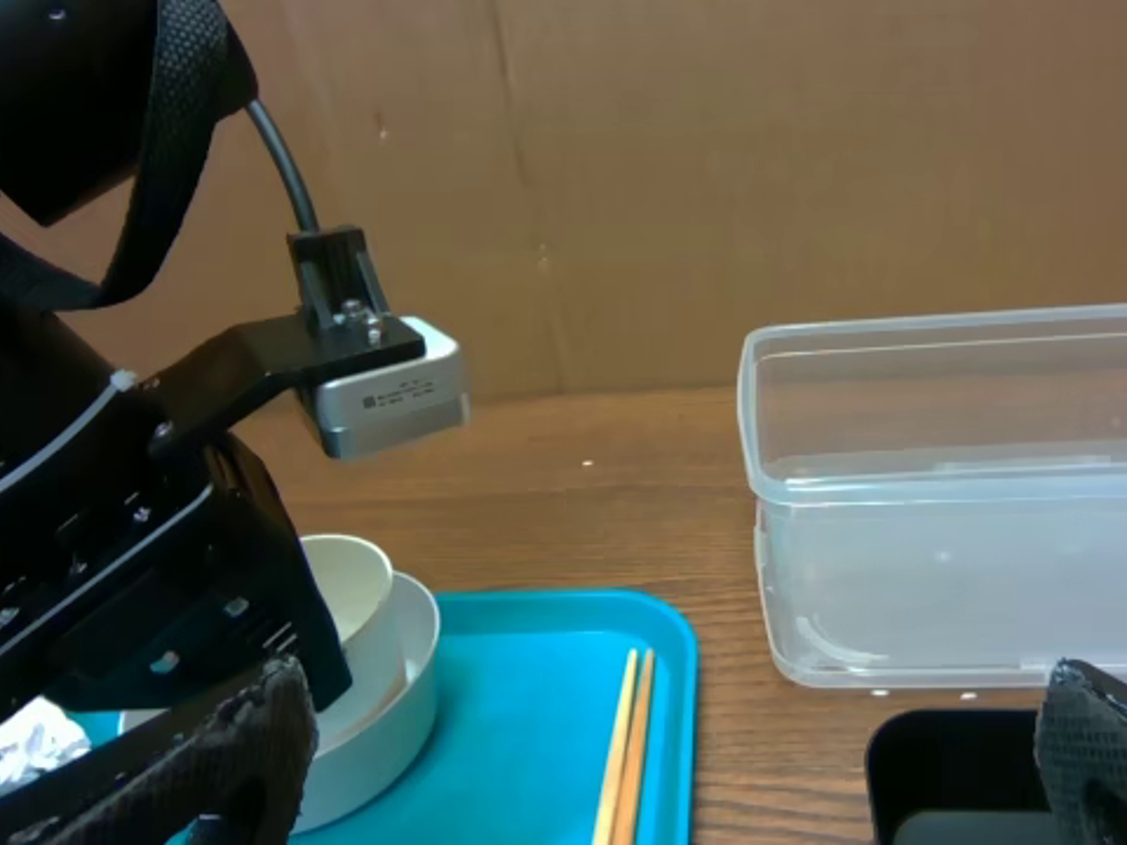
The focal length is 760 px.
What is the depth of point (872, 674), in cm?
33.7
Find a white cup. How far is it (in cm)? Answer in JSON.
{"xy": [346, 562], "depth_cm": 30.2}
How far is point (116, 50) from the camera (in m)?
0.157
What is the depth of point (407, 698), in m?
0.292
